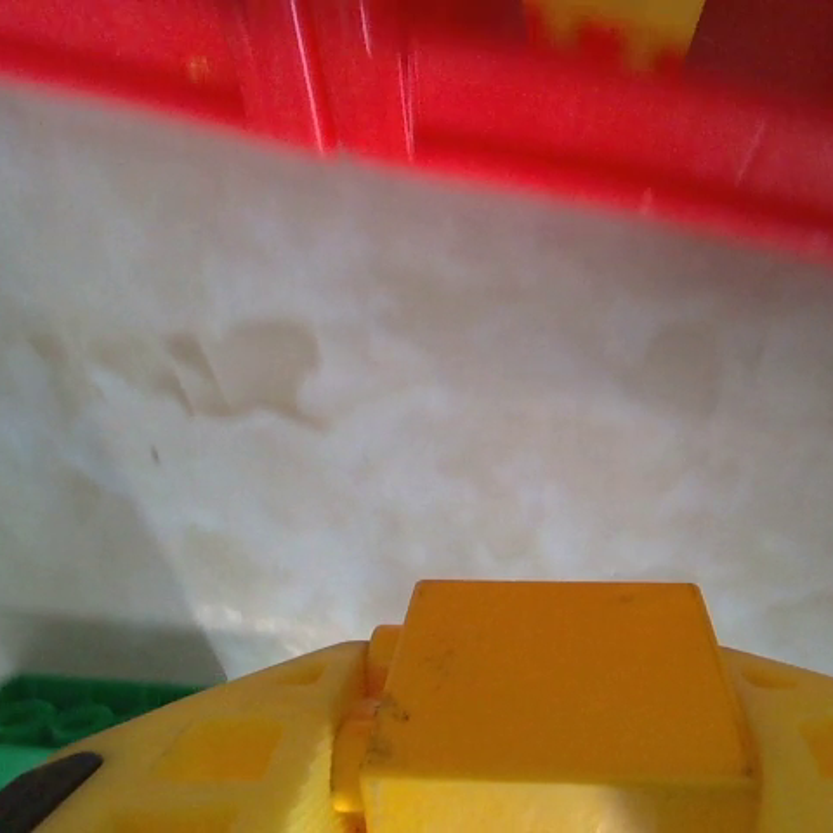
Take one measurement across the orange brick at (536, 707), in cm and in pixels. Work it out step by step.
True size ≈ 4.0 cm
Edge pixels: (379, 707), (743, 707)
Size in pixels = 743 - 379 = 364 px
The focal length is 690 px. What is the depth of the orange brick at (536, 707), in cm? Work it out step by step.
Depth = focal length * true size / size in pixels = 690 * 4.0 / 364 = 7.6 cm
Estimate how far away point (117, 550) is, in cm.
18.1
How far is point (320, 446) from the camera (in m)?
0.172
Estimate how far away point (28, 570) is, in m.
0.183
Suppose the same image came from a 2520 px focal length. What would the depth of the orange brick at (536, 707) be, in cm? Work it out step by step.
Depth = focal length * true size / size in pixels = 2520 * 4.0 / 364 = 27.7 cm
